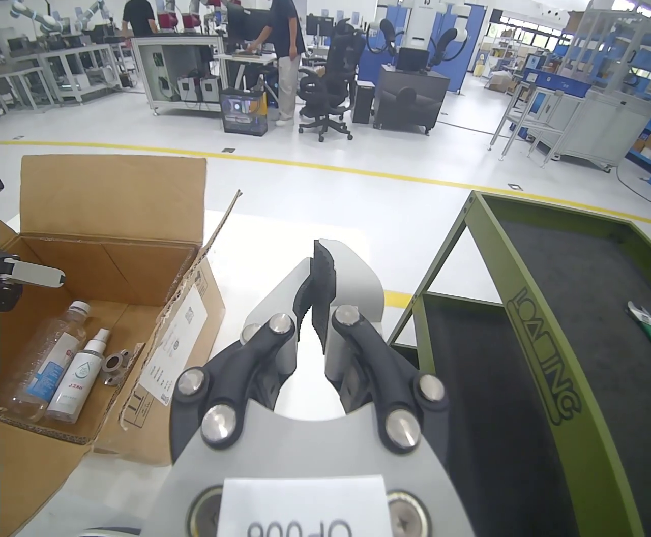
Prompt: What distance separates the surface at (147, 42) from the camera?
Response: about 2.59 meters

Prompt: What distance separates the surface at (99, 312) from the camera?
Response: about 0.44 meters

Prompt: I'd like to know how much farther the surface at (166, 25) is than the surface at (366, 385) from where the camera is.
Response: about 2.69 meters

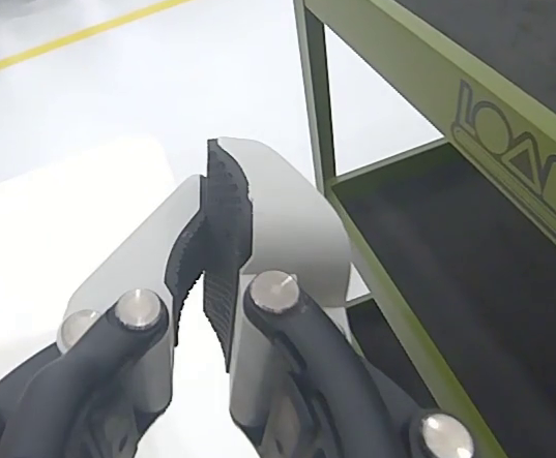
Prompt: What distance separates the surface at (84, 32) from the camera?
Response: about 1.91 meters

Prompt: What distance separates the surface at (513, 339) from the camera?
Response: about 0.52 meters

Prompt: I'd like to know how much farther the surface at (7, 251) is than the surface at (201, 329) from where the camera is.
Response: about 0.06 meters

